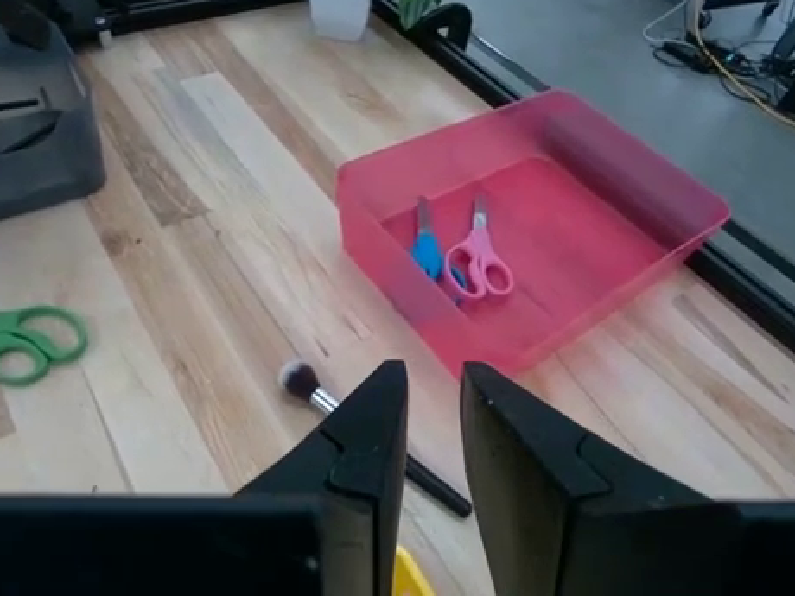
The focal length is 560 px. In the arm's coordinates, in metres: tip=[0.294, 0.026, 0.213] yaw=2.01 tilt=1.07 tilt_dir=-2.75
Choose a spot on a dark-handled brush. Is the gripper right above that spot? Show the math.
Dark-handled brush: at (299, 380)
Going straight down, the gripper lands: below the image
Offset right in the image ≈ -0.042 m
Offset up in the image ≈ 0.126 m
Image right, in the arm's axes = (cos(yaw), sin(yaw)) = (cos(2.01), sin(2.01)) = (-0.425, 0.905)
Image up, in the arm's axes = (-sin(yaw), cos(yaw)) = (-0.905, -0.425)
Move = offset right * image right + offset up * image up = -0.042 * (-0.425, 0.905) + 0.126 * (-0.905, -0.425) = (-0.096, -0.092) m
Goal = tip + move = (0.294, 0.026) + (-0.096, -0.092) = (0.198, -0.066) m
Length of the move = sqrt((-0.096)^2 + (-0.092)^2) = 0.133 m
Lined up (within 0.02 m)? 0.133 >= 0.02, so no
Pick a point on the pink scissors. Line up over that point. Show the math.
Pink scissors: at (472, 253)
Going straight down, the gripper lands: below the image
Offset right in the image ≈ 0.080 m
Offset up in the image ≈ 0.251 m
Image right, in the arm's axes = (cos(yaw), sin(yaw)) = (cos(2.01), sin(2.01)) = (-0.425, 0.905)
Image up, in the arm's axes = (-sin(yaw), cos(yaw)) = (-0.905, -0.425)
Move = offset right * image right + offset up * image up = 0.080 * (-0.425, 0.905) + 0.251 * (-0.905, -0.425) = (-0.261, -0.034) m
Goal = tip + move = (0.294, 0.026) + (-0.261, -0.034) = (0.033, -0.008) m
Length of the move = sqrt((-0.261)^2 + (-0.034)^2) = 0.263 m
Lined up to begin with (within 0.02 m)? 0.263 >= 0.02, so no
